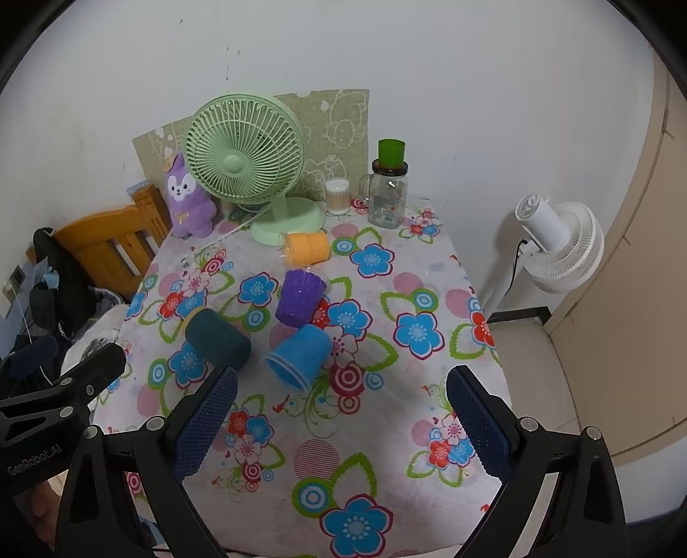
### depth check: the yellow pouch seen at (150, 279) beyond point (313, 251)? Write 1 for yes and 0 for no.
no yellow pouch in view

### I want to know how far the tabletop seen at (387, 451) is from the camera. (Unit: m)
roughly 0.29 meters

